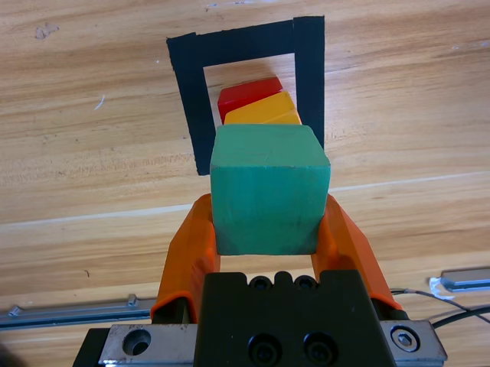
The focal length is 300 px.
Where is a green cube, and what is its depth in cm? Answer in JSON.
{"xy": [269, 187], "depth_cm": 10.1}
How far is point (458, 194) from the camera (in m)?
0.257
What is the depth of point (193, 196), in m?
0.258
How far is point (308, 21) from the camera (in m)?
0.190
